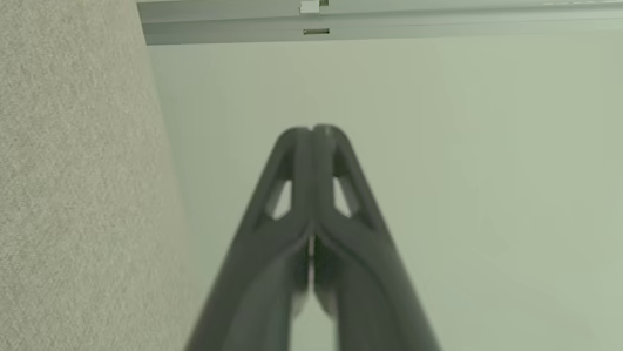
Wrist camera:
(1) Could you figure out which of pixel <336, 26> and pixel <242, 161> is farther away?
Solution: pixel <242, 161>
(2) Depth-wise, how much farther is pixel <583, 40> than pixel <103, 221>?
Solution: around 40.8 centimetres
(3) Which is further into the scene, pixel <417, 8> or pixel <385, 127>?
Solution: pixel <385, 127>
